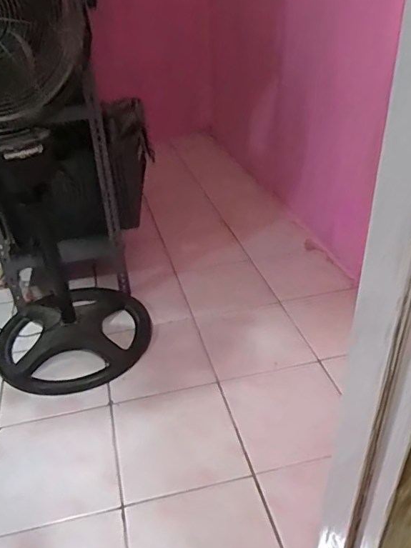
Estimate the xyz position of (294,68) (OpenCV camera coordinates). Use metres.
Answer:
(0.415, -0.964, 2.289)

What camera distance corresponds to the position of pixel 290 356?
1.341 meters

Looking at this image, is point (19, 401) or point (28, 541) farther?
point (19, 401)

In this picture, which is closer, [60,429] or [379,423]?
[379,423]

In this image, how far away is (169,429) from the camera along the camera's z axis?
1181 mm

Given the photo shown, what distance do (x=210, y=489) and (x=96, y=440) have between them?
311mm

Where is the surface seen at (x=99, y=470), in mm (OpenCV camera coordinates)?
(-252, 466, 1081)

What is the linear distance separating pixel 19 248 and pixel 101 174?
0.412 meters

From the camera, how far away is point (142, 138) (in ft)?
5.301

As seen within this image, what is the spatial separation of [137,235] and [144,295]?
441mm

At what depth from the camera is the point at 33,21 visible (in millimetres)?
1044

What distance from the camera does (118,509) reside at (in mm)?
1010

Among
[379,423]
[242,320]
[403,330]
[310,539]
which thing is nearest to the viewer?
[403,330]

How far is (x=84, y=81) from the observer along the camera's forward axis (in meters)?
1.254

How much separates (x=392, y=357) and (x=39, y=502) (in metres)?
0.954

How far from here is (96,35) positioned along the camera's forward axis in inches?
91.57

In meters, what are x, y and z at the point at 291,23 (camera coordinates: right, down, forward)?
(0.388, -1.149, 2.244)

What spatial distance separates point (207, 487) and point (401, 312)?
0.844 meters

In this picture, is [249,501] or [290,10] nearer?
[249,501]

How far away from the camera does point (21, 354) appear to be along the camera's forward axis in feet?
4.696

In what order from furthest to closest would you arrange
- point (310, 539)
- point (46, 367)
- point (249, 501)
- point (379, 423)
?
point (46, 367)
point (249, 501)
point (310, 539)
point (379, 423)

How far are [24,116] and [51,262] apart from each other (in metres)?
0.591

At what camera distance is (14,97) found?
112.8cm
